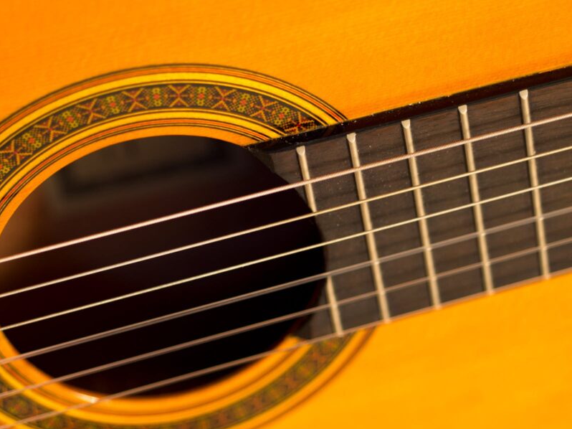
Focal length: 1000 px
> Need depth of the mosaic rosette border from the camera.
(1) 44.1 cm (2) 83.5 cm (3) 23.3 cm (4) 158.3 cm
(3)
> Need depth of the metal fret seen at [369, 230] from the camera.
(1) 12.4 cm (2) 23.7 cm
(2)
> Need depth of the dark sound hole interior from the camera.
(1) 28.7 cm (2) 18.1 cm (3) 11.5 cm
(1)
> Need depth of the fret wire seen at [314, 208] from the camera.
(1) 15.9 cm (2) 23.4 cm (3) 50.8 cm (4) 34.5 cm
(2)
